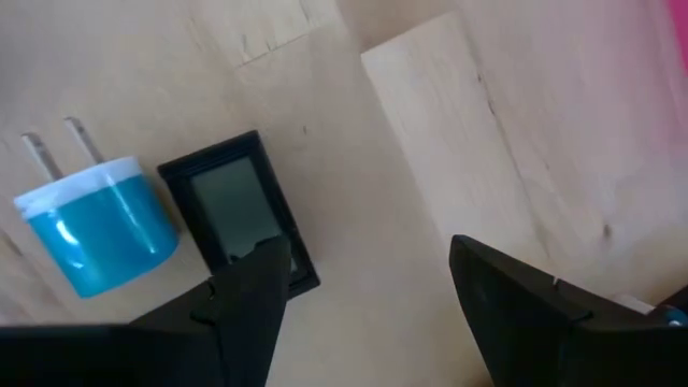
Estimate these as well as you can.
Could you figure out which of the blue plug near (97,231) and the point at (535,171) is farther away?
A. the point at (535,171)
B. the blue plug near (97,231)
A. the point at (535,171)
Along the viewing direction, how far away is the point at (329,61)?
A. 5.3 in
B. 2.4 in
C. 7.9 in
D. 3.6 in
A. 5.3 in
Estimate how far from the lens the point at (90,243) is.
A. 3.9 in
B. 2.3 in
A. 3.9 in
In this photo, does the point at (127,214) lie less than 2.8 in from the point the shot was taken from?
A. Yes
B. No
B. No
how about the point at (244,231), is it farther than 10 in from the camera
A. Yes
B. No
B. No
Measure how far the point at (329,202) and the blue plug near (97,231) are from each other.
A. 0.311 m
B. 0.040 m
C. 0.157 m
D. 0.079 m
D. 0.079 m
